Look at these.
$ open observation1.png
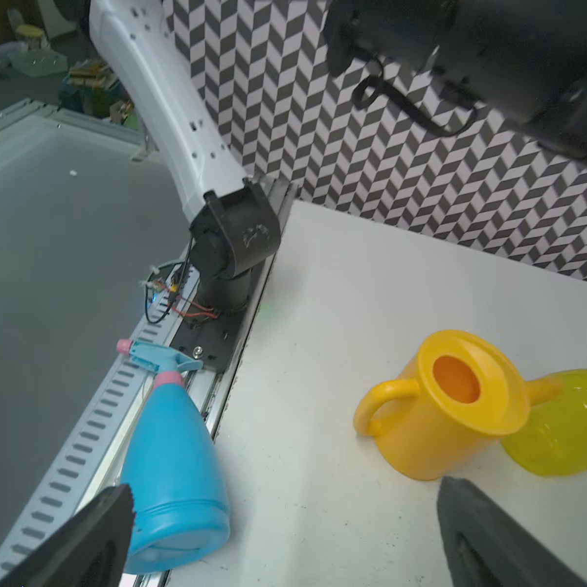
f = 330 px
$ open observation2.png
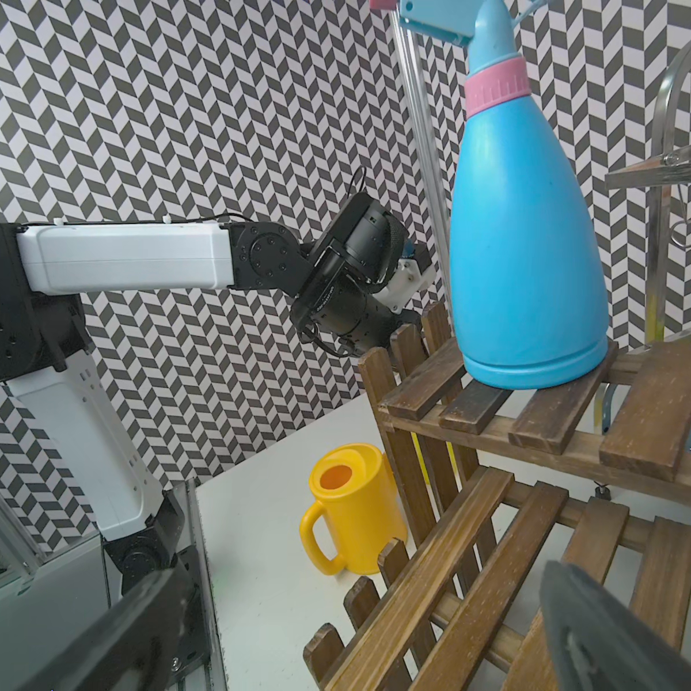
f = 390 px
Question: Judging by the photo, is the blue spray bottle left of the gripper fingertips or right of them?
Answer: Right

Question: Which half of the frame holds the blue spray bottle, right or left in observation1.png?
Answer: Left

